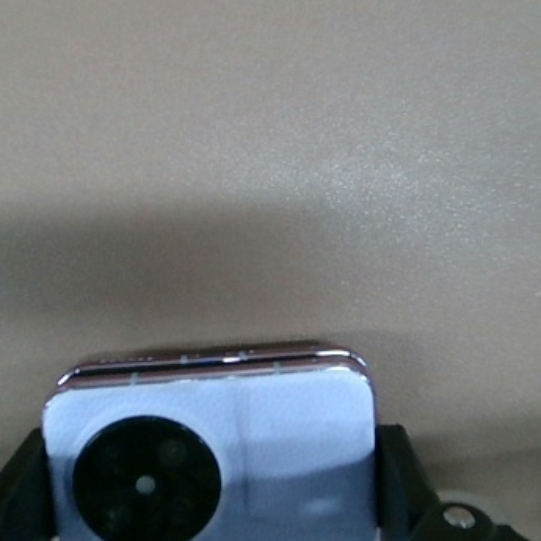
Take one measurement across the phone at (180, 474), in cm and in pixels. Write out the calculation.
Actual span ≈ 7.2 cm
Edges: (52, 479), (373, 467)
Span in the image = √((373 - 52)² + (479 - 467)²) = 321 px
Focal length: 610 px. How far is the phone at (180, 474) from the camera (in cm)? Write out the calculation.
Depth = focal length · actual span / span in the image = 610 · 7.2 / 321 = 13.7 cm
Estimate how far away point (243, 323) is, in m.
0.16
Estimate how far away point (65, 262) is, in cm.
15.8
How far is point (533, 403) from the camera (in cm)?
16.0
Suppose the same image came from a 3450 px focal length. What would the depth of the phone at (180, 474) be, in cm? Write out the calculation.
Depth = focal length · actual span / span in the image = 3450 · 7.2 / 321 = 77.4 cm
